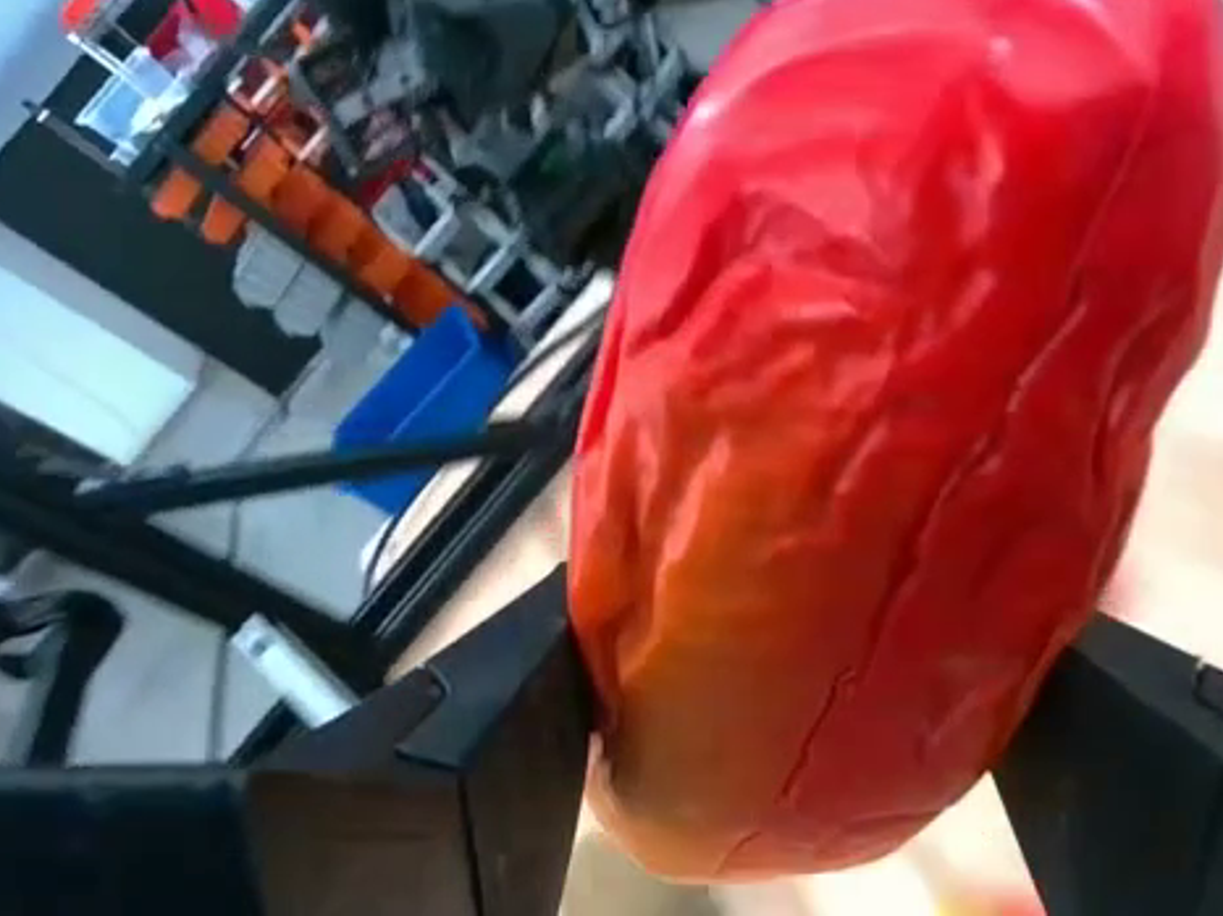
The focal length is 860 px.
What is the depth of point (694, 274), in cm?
7.0
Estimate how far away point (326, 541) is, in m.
3.011
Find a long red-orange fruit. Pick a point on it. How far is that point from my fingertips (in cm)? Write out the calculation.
Where the fingertips would meet: pixel (774, 592), depth ~ 10.9 cm
Long red-orange fruit: pixel (906, 326), depth ~ 6.3 cm
Forward = object depth - fingertip depth = 6.3 - 10.9 = -4.6 cm
Right of the fingertips ~ 0.5 cm
Down from the fingertips ~ -2.7 cm
Total distance = sqrt(forward**2 + right**2 + down**2) = sqrt((-4.6)**2 + 0.5**2 + (-2.7)**2) = 5.4 cm
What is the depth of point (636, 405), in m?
0.075
